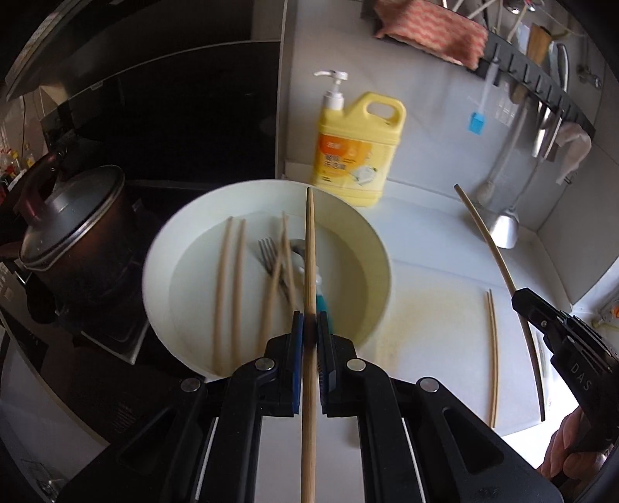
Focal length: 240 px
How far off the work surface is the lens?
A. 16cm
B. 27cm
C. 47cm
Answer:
B. 27cm
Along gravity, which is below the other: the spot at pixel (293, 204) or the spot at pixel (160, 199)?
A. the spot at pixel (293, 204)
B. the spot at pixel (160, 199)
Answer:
B. the spot at pixel (160, 199)
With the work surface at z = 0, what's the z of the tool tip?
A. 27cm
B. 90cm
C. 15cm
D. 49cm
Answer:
C. 15cm
